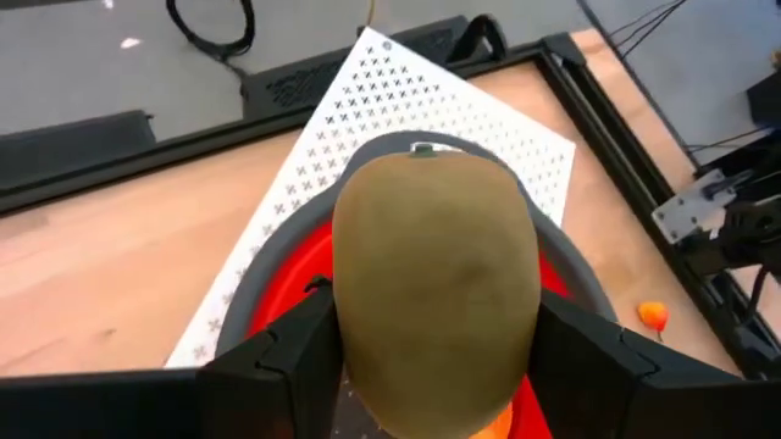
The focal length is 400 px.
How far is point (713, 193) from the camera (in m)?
0.578
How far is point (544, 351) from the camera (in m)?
0.087
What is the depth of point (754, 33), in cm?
266.2
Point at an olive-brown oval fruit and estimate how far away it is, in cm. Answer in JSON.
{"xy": [436, 261], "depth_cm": 8.1}
